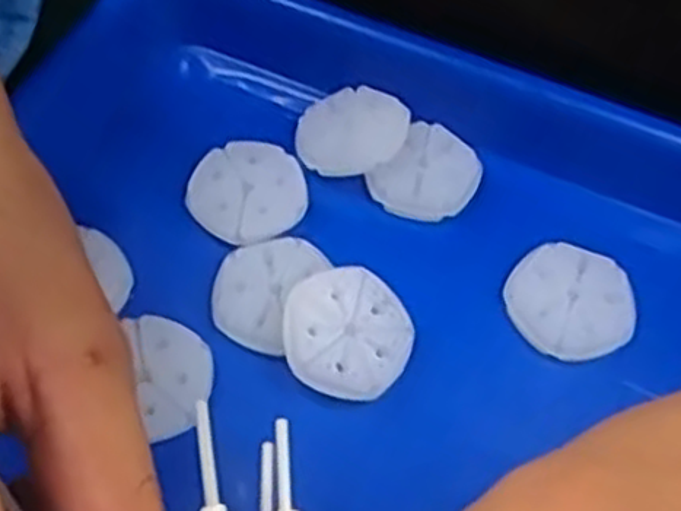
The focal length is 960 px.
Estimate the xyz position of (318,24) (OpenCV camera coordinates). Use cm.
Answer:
(-0.8, -8.6, 35.7)

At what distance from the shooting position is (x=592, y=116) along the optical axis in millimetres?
337

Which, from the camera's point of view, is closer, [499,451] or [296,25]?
[499,451]

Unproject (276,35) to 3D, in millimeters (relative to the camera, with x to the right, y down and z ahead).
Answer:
(-24, -81, 356)

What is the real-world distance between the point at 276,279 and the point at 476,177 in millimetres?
78

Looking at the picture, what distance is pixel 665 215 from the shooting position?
322 mm

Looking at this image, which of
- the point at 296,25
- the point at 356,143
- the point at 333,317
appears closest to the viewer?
the point at 333,317

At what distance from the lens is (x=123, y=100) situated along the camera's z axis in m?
0.337

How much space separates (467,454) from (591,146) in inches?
4.71

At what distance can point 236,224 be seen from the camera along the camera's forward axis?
1.001 feet

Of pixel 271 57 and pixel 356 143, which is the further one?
pixel 271 57

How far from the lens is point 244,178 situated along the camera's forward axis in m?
0.313

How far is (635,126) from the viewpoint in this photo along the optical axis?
32.9 centimetres

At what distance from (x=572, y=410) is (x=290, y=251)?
0.098 m

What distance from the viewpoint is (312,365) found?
274 mm

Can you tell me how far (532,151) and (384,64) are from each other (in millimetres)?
63

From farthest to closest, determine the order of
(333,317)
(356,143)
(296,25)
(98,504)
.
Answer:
(296,25) > (356,143) > (333,317) > (98,504)

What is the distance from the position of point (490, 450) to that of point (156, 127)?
0.531 ft

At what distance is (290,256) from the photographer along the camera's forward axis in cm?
29.8

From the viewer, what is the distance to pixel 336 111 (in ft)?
1.076

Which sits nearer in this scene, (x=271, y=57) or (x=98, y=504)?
(x=98, y=504)

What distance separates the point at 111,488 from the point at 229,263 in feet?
0.427

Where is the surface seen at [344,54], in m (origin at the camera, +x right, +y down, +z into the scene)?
(0.002, -0.075, 0.358)
